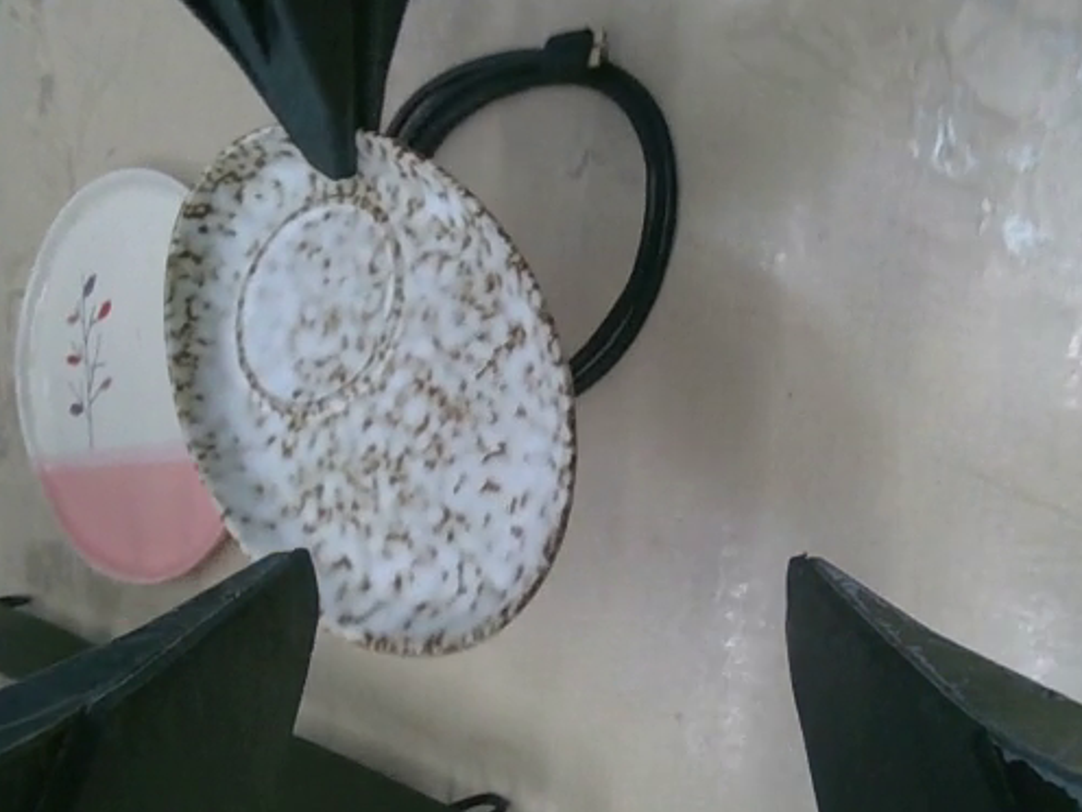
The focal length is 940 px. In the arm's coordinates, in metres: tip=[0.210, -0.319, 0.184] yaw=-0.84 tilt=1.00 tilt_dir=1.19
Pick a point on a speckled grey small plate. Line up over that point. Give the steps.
Speckled grey small plate: pixel (376, 409)
Where the gripper would land: (876, 504)
Offset right in the picture ≈ -0.101 m
Offset up in the picture ≈ 0.027 m
Picture right, in the arm's axes = (cos(yaw), sin(yaw)) = (cos(-0.84), sin(-0.84)) = (0.667, -0.745)
Picture up, in the arm's axes = (-sin(yaw), cos(yaw)) = (0.745, 0.667)
Move = offset right × picture right + offset up × picture up = -0.101 × (0.667, -0.745) + 0.027 × (0.745, 0.667) = (-0.047, 0.093) m
New position = tip + move = (0.210, -0.319) + (-0.047, 0.093) = (0.163, -0.226) m
Distance to move = √((-0.047)² + 0.093²) = 0.104 m
Lined up before the move (within 0.02 m)? 0.104 ≥ 0.02, so no
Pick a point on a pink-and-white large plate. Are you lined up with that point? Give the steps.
Pink-and-white large plate: pixel (107, 409)
Where the gripper would land: (876, 504)
Offset right in the picture ≈ -0.400 m
Offset up in the picture ≈ 0.030 m
Picture right, in the arm's axes = (cos(yaw), sin(yaw)) = (cos(-0.84), sin(-0.84)) = (0.667, -0.745)
Picture up, in the arm's axes = (-sin(yaw), cos(yaw)) = (0.745, 0.667)
Move = offset right × picture right + offset up × picture up = -0.400 × (0.667, -0.745) + 0.030 × (0.745, 0.667) = (-0.244, 0.318) m
New position = tip + move = (0.210, -0.319) + (-0.244, 0.318) = (-0.034, -0.001) m
Distance to move = √((-0.244)² + 0.318²) = 0.401 m
Lined up (within 0.02 m)? 0.401 ≥ 0.02, so no
